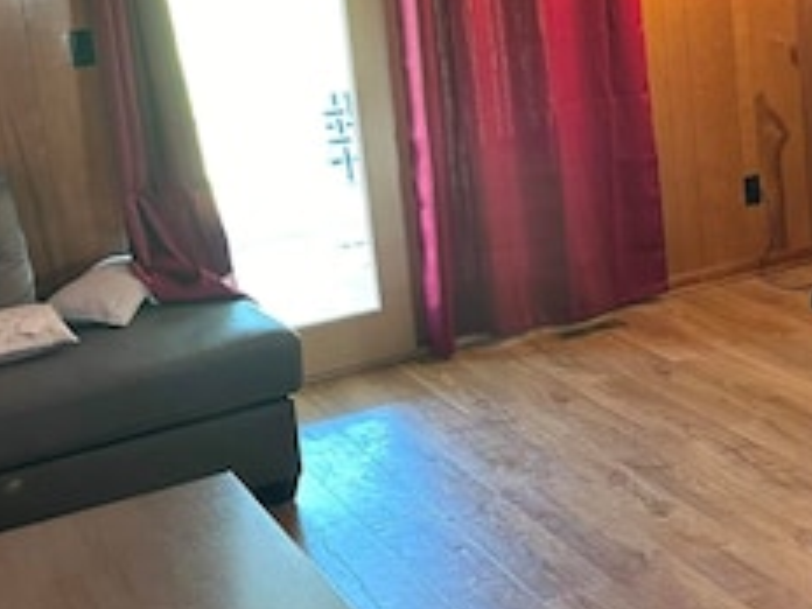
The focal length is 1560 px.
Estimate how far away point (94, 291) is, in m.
4.344
